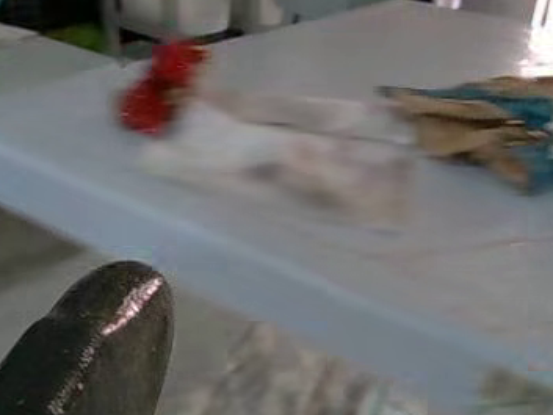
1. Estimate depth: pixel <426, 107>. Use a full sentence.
The distance from the camera to pixel <426, 107> is 432 millimeters.
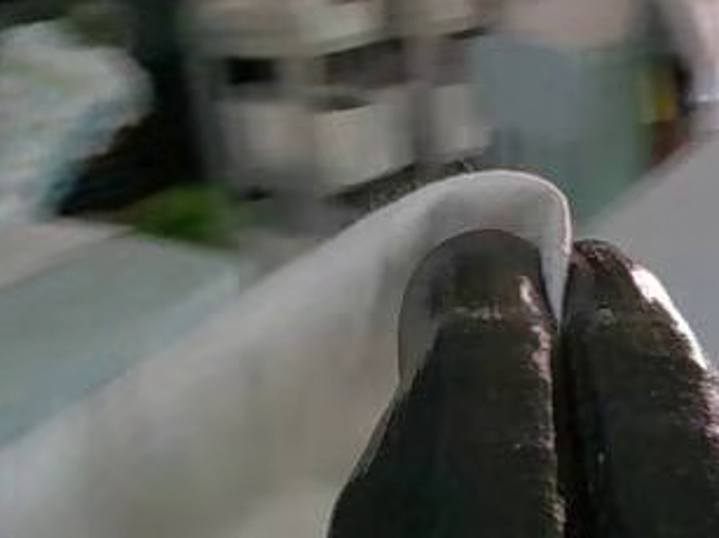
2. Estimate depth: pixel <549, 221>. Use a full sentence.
The distance from the camera to pixel <549, 221> is 95 millimeters.
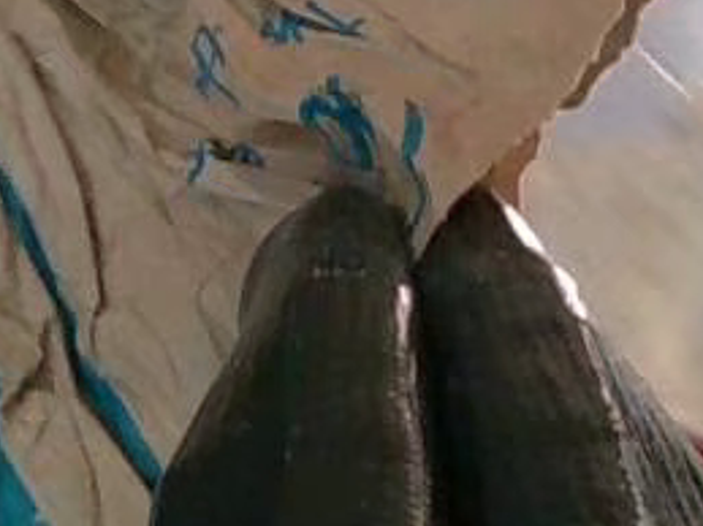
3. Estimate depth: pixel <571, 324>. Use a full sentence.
The distance from the camera to pixel <571, 324> is 72 millimeters.
